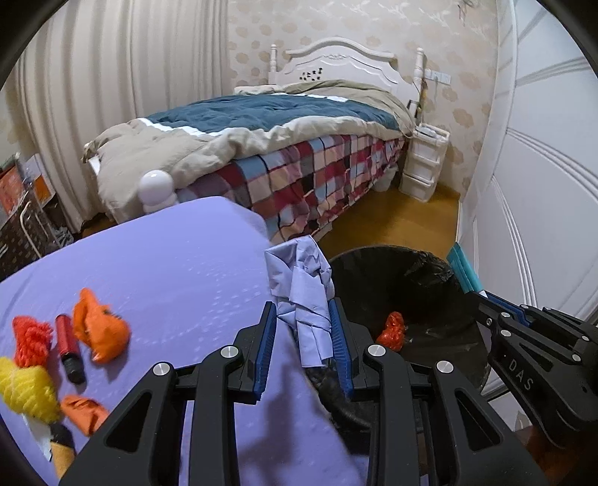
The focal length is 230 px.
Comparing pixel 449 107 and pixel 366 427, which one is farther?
pixel 449 107

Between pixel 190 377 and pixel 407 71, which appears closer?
pixel 190 377

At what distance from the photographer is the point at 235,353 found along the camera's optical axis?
74 mm

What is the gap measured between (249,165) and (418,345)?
1.589 feet

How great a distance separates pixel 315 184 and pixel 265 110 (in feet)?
1.037

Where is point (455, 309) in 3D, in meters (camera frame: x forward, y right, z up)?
(0.289, 0.238, -0.091)

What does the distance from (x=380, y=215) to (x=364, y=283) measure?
1.179 metres

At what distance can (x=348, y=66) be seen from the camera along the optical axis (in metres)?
1.519

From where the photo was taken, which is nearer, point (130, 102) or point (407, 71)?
point (130, 102)

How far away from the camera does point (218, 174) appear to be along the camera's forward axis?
41.4cm

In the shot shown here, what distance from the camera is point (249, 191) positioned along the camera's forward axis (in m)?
0.489

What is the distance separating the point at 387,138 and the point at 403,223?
1.831 ft

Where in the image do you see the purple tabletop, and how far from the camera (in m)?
[179, 269], 0.197 m

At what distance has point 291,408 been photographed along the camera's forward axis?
115 millimetres

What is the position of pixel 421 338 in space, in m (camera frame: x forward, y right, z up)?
(0.329, 0.202, -0.147)

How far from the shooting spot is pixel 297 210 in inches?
26.49

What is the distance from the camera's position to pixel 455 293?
293 mm

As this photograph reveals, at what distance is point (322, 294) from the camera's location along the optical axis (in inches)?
4.68
